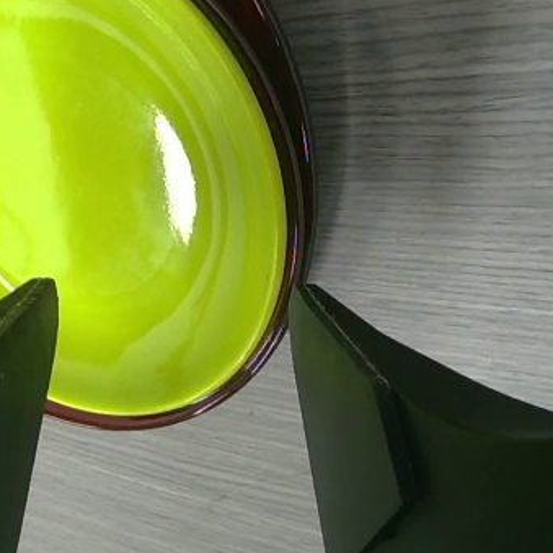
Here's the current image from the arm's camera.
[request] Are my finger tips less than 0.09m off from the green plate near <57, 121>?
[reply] yes
